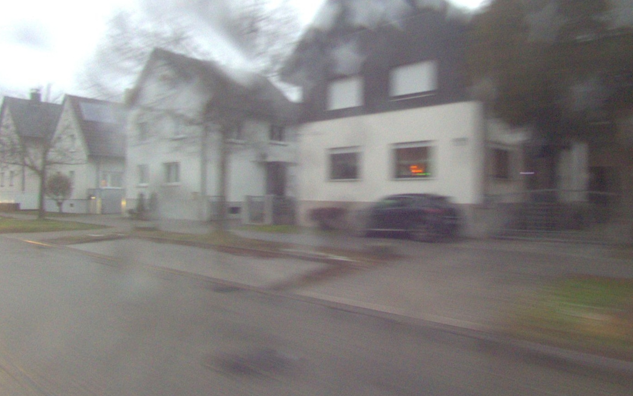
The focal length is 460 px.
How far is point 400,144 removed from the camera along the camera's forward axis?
16655 millimetres

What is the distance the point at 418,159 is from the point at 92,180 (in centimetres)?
2834

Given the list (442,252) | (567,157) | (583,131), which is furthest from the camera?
(567,157)

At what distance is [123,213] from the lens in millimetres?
31062

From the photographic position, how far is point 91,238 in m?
18.5

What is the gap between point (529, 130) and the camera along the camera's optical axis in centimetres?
1325

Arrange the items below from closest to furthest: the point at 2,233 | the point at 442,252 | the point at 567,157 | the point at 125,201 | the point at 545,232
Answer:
the point at 442,252 < the point at 545,232 < the point at 567,157 < the point at 2,233 < the point at 125,201

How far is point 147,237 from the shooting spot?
17170 millimetres

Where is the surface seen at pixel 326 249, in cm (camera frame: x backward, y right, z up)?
(-1300, 28, -141)

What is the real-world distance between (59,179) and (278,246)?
1069 inches

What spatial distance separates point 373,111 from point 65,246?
11.7 m

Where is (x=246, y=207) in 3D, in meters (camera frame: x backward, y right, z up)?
(-22.54, -3.40, -0.43)

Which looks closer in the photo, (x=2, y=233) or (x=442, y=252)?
(x=442, y=252)

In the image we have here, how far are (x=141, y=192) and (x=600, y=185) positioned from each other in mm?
27067

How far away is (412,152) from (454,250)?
17.2 feet

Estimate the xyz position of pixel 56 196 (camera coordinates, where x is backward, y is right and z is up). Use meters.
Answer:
(-33.85, -18.75, 0.14)

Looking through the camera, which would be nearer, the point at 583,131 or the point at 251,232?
the point at 583,131

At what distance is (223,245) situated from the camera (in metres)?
13.4

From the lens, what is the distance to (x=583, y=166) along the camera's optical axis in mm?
19223

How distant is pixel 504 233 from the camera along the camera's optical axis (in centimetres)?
1420

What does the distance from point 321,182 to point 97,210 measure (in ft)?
71.8

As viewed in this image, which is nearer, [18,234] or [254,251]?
[254,251]

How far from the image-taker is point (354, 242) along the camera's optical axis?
15125 mm
